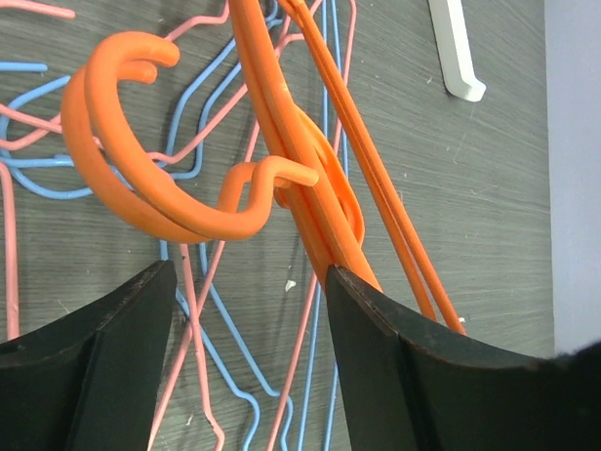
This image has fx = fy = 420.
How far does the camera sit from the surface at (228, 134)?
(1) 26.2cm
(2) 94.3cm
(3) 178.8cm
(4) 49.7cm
1
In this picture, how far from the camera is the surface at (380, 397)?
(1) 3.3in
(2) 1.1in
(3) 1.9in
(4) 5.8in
1
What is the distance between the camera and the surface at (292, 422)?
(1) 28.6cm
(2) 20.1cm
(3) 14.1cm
1
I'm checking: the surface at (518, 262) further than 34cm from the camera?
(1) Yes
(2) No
1
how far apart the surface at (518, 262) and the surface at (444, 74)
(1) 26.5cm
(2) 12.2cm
1
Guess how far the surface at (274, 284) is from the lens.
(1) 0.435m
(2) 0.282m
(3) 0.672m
2
